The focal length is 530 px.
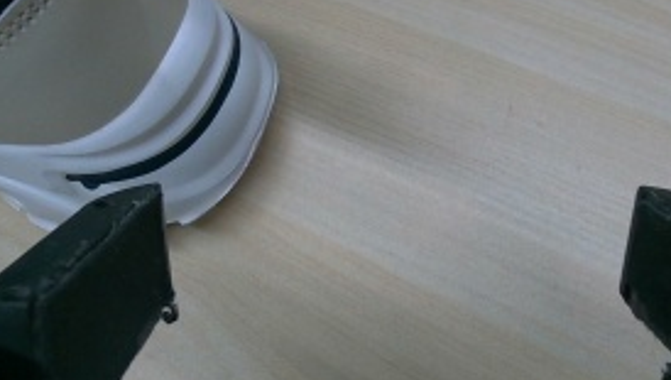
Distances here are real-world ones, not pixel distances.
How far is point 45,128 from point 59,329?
7.3 centimetres

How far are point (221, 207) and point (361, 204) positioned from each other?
1.66 inches

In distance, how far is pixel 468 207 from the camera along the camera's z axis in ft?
0.511

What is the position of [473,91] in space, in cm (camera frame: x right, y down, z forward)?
(4.5, -3.2, 17.2)

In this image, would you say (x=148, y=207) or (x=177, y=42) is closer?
(x=148, y=207)

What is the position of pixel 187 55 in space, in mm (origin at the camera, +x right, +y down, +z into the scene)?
(-36, -33, 131)

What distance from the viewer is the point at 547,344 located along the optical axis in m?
0.139

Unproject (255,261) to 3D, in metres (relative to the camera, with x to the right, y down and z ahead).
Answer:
(-0.023, 0.020, 0.154)

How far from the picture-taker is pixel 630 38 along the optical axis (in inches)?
6.92

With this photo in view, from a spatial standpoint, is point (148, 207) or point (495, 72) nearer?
point (148, 207)

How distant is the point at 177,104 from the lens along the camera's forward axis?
13.1cm

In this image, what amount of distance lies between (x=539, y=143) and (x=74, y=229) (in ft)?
0.438

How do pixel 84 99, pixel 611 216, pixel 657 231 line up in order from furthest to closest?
pixel 611 216 → pixel 84 99 → pixel 657 231

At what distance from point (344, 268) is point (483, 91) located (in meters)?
0.074

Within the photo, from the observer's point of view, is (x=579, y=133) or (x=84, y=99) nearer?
(x=84, y=99)

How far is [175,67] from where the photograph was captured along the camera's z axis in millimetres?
130

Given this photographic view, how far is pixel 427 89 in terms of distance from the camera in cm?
17.4

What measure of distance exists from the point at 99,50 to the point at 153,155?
0.029 metres

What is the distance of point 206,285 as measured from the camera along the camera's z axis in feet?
0.501

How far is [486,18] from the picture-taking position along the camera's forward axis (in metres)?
0.183

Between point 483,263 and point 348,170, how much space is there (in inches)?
1.90

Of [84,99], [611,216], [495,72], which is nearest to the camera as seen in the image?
[84,99]

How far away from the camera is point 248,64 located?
0.497ft
